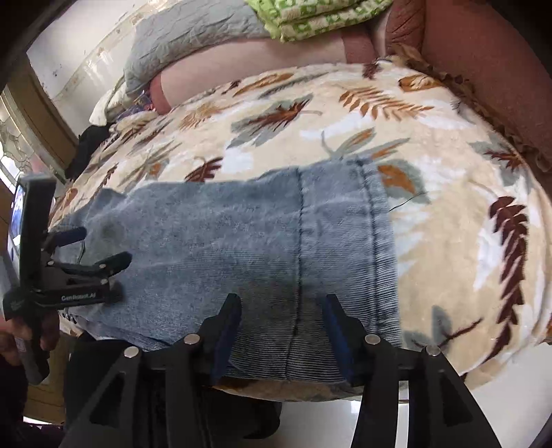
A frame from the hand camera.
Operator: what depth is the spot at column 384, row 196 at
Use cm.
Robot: 13.9 centimetres.
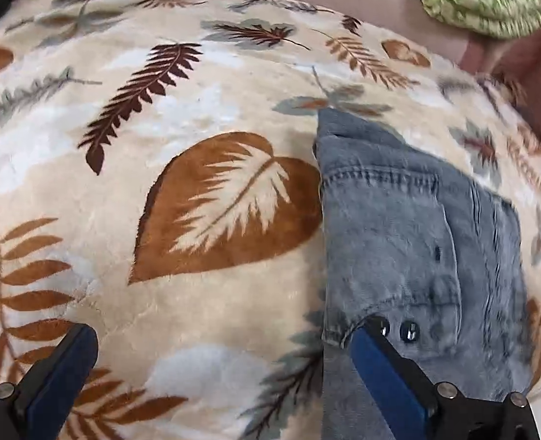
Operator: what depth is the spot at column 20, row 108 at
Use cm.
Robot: 20.6 centimetres.
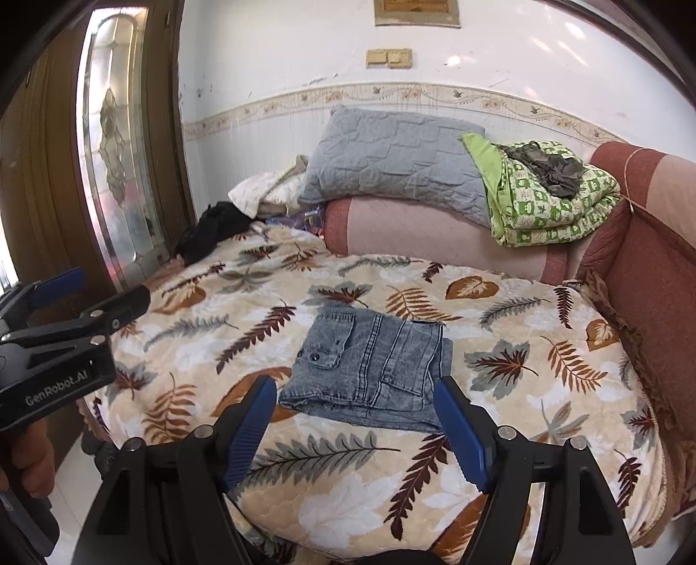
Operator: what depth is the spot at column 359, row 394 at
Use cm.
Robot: 33.5 centimetres.
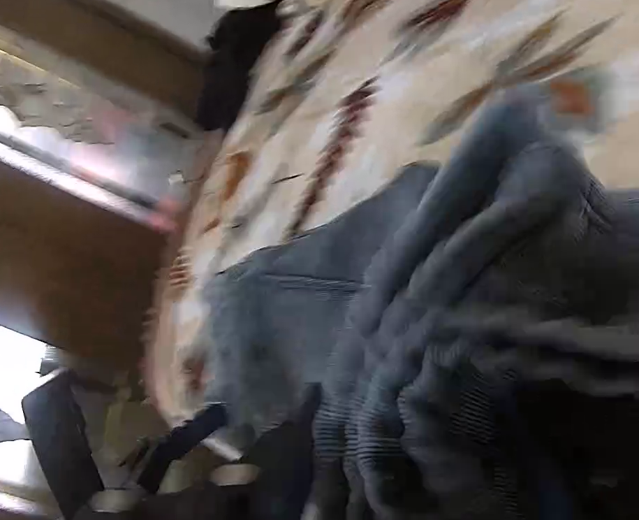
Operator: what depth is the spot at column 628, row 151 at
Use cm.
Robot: 17.4 centimetres.
